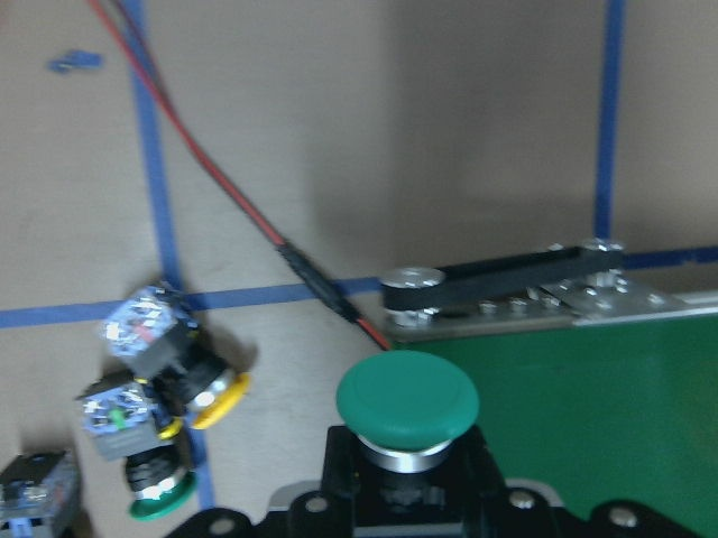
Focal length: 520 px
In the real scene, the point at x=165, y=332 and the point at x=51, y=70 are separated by 14.0 cm, point to point.
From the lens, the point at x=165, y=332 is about 26.0 cm away.
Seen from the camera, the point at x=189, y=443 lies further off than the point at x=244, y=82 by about 4.7 cm.
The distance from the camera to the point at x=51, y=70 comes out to 25.4 cm.
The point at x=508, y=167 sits 28.2 cm from the camera.
